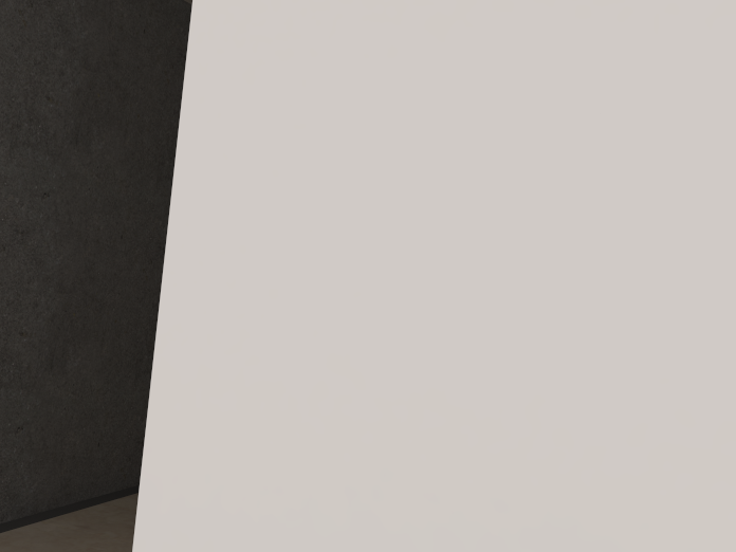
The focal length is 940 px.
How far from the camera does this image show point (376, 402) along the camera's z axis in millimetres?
1641

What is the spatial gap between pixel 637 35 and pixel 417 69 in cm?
38

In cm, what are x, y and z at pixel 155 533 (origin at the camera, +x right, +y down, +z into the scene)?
(-40, 48, 180)

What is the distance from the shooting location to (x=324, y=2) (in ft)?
5.61

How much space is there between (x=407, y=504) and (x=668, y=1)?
3.09ft

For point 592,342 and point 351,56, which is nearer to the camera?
point 592,342

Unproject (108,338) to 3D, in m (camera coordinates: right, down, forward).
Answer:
(-1.24, 0.30, 4.57)

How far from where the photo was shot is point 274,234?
1731 millimetres

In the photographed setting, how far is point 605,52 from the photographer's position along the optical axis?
1513 mm

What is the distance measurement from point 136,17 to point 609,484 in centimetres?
373

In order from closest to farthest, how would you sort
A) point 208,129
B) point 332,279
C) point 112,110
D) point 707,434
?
point 707,434
point 332,279
point 208,129
point 112,110

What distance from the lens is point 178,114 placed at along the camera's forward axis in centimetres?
491

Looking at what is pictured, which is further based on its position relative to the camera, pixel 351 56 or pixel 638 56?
pixel 351 56

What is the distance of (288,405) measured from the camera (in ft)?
5.60

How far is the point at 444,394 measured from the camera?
159 centimetres

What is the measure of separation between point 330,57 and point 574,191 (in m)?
0.51

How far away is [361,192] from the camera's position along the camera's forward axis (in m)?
1.67

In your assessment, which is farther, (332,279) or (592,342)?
(332,279)

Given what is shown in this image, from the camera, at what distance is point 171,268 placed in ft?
5.94

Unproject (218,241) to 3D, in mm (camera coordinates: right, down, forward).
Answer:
(-279, -65, 1775)

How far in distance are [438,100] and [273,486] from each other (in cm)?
75

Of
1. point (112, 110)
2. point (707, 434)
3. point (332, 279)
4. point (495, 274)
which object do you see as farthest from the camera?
point (112, 110)

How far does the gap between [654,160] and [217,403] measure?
895 millimetres
